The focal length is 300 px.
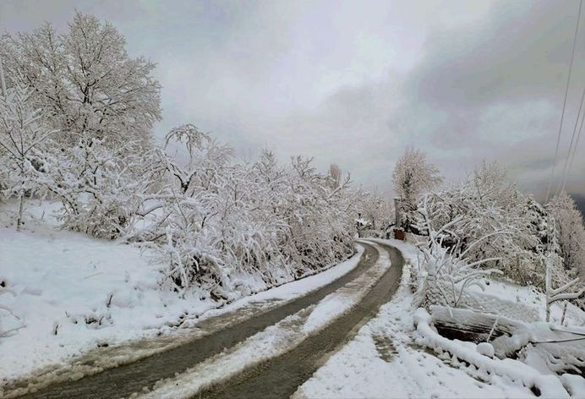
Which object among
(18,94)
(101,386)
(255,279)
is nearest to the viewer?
(101,386)

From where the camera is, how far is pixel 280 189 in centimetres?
1650

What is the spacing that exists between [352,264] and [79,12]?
1969cm

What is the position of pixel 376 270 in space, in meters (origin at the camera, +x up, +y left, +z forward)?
(-3.72, -4.43, 15.97)

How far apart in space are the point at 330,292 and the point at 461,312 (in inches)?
179

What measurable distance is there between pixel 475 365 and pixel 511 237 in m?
13.2

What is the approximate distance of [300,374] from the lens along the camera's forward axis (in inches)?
186

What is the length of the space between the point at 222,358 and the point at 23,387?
2.59 metres

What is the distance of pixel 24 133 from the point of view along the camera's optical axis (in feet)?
27.1

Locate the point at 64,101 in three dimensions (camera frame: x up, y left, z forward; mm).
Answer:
(4818, 11147, 14820)

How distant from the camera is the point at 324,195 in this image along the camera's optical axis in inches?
774

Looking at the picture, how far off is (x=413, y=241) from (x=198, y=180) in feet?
84.8

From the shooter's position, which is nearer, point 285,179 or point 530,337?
point 530,337

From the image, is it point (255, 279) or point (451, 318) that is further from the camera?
point (255, 279)

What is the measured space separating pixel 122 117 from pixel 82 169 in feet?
26.0

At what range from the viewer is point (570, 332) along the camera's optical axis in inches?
198

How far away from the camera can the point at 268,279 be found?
12.5 meters

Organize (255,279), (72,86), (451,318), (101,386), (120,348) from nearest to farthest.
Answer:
(101,386)
(120,348)
(451,318)
(255,279)
(72,86)

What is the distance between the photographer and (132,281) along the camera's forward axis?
7613mm

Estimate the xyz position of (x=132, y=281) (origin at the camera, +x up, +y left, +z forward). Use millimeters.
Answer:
(-2072, 4026, 7613)

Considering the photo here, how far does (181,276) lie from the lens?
834 cm

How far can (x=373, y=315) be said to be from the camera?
8219 mm
